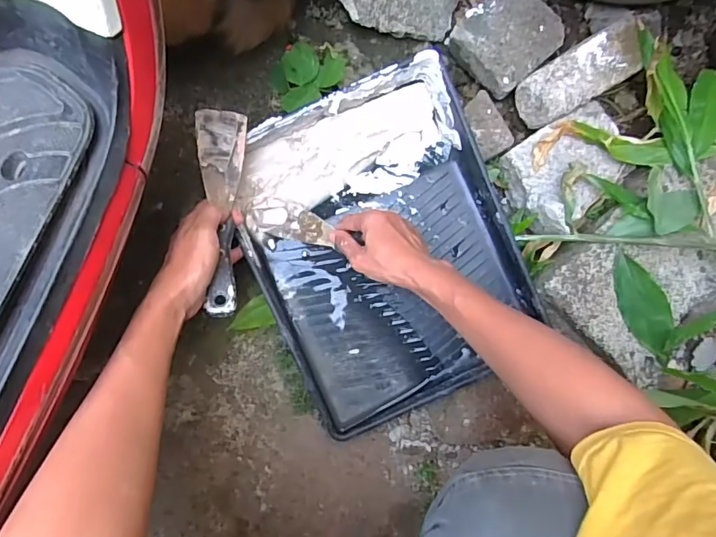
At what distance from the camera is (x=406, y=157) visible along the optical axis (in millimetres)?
595

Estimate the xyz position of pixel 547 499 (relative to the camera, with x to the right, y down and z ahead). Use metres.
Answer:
(0.108, 0.132, 0.283)

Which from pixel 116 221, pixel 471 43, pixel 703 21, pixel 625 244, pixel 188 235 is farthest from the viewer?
pixel 703 21

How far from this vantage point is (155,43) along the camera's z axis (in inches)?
11.35

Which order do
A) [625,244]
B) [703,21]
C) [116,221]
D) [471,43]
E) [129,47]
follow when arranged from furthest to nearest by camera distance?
[703,21], [471,43], [625,244], [116,221], [129,47]

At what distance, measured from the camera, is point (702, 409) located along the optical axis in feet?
1.782

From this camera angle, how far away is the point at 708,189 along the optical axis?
57.7 cm

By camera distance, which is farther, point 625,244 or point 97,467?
point 625,244

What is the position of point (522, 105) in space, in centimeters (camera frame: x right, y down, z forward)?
(20.5, -20.3, 61.9)

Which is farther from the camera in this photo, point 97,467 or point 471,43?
point 471,43

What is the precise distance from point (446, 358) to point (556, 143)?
29.1cm

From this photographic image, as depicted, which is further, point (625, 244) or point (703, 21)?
point (703, 21)

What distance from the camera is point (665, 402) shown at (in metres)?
0.559

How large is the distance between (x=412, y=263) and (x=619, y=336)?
0.859ft

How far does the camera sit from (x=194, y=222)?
435mm

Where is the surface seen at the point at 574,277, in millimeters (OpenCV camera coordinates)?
(238, 10, 546)

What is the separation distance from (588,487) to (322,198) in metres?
0.408

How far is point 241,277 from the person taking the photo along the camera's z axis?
0.603m

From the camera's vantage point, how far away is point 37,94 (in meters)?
0.295

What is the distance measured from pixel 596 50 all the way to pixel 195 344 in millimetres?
588

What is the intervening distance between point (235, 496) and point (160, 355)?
294 mm

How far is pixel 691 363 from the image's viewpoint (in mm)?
623

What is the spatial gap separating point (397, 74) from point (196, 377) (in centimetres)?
41.5
